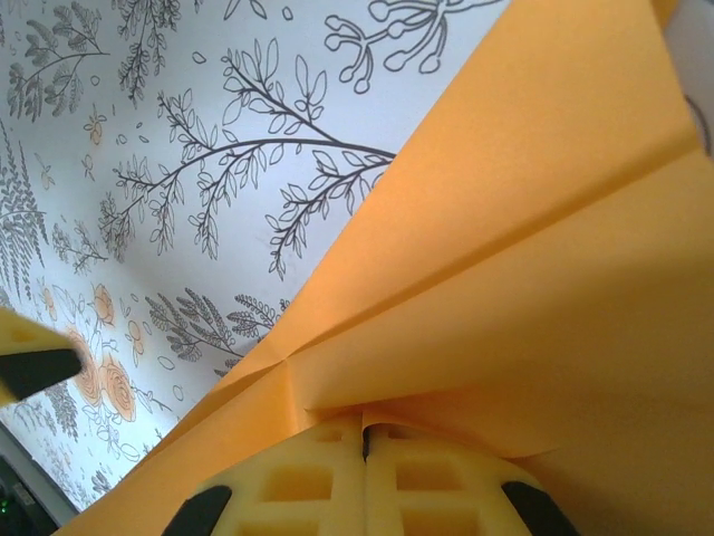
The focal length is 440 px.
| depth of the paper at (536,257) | 6.0 cm |
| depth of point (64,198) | 18.2 cm |
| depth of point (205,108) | 10.8 cm |
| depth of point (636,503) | 6.0 cm |
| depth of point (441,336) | 6.9 cm |
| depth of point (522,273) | 6.1 cm |
